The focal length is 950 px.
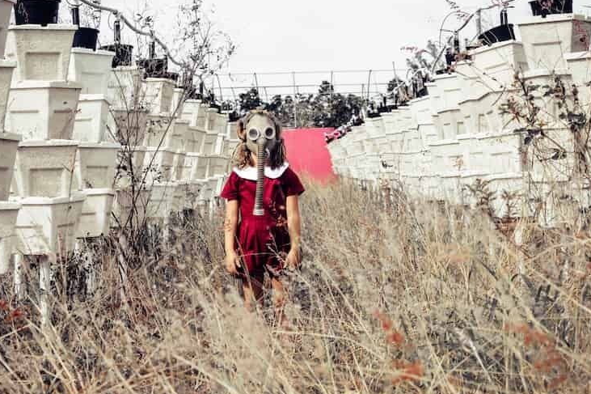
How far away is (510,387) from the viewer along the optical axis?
2.52 m

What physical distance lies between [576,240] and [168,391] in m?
1.15

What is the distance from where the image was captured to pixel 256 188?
454 cm

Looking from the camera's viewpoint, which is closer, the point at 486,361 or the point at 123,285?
the point at 486,361

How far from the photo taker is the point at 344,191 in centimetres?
1120

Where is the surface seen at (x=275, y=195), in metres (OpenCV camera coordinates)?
(-0.10, -0.01, 4.66)

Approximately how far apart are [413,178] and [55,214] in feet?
18.1

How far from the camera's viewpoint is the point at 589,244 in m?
2.92

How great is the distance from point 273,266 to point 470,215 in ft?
3.60

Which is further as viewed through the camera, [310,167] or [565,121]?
[310,167]

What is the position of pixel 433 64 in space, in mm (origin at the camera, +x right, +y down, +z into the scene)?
(1257, -1206, 8639)

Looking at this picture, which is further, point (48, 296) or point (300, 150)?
point (300, 150)

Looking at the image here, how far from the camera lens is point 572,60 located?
432 centimetres

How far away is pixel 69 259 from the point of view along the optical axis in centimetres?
503

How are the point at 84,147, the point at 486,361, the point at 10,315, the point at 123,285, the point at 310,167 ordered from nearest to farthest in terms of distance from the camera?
the point at 486,361
the point at 10,315
the point at 123,285
the point at 84,147
the point at 310,167

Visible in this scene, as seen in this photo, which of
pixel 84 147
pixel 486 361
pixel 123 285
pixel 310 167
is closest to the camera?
pixel 486 361

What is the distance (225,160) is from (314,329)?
1093cm

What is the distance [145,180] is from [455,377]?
4.59 meters

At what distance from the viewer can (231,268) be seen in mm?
4451

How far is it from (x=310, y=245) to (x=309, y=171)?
18.5 m

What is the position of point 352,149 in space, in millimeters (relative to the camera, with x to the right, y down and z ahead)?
(1157, -962, 19122)

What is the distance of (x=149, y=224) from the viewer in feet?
22.9

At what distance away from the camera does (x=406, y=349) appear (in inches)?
84.8
